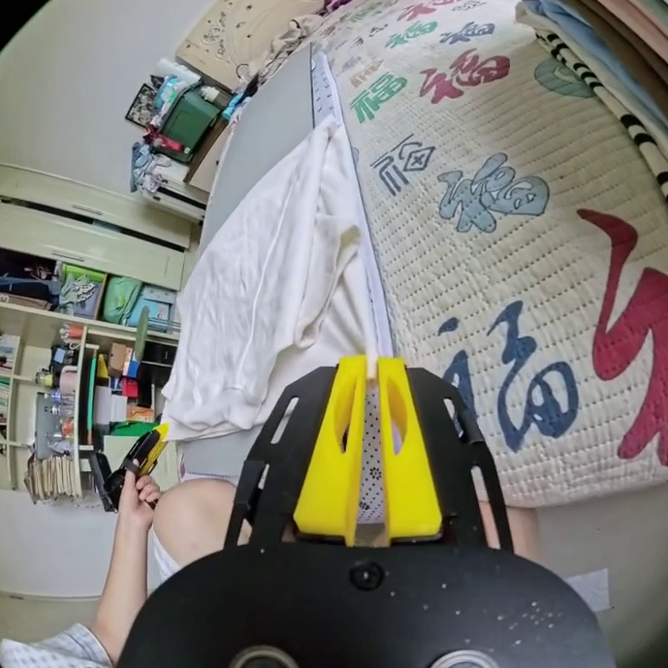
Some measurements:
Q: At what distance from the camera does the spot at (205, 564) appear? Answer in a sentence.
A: The distance between the lens and the spot at (205, 564) is 4 centimetres.
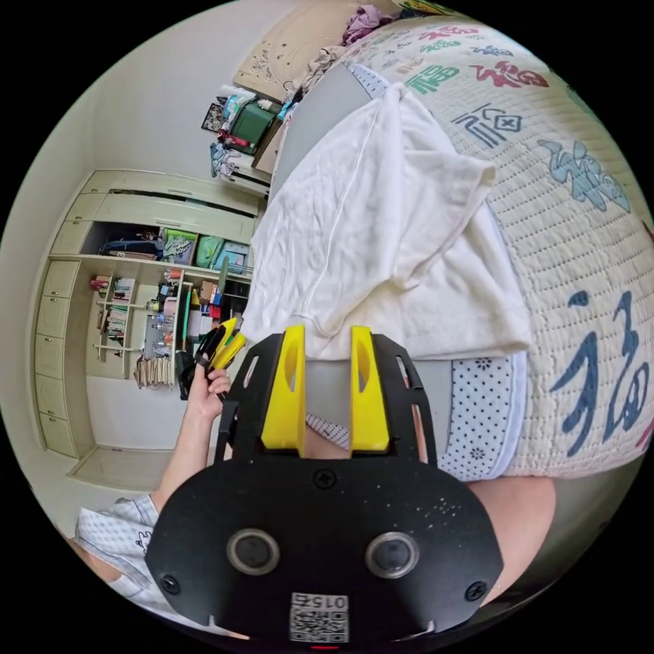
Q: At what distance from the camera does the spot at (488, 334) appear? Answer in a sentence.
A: The distance between the lens and the spot at (488, 334) is 9 centimetres.
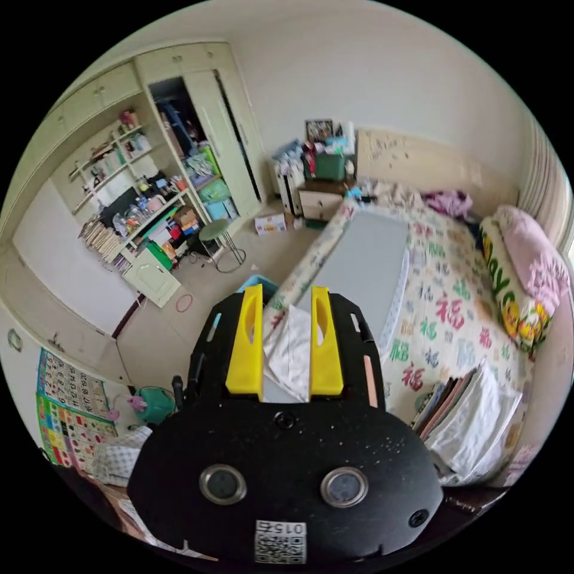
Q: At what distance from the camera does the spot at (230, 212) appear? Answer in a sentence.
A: The distance between the lens and the spot at (230, 212) is 200 centimetres.
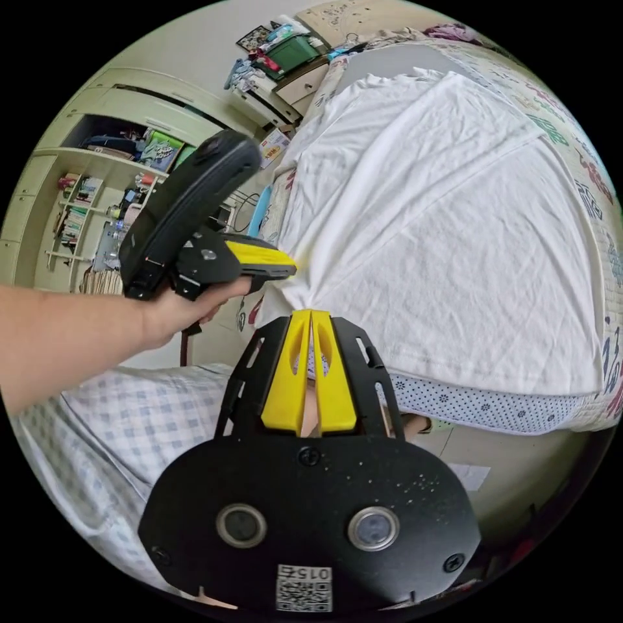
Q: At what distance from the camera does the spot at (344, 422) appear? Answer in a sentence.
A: The distance between the lens and the spot at (344, 422) is 6 centimetres.
